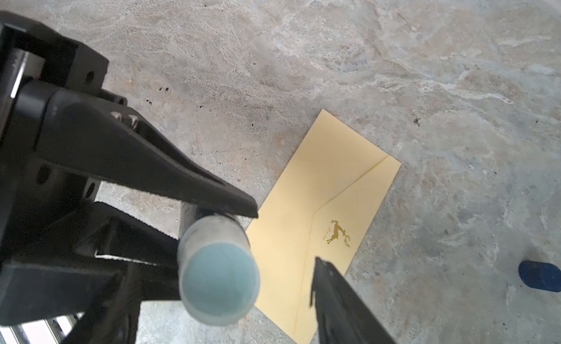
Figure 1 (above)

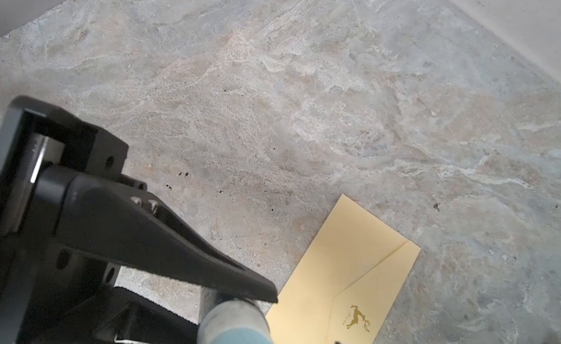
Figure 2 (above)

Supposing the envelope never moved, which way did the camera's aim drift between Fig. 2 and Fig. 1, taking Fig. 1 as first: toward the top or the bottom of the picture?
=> the top
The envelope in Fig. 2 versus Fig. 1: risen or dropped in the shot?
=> dropped
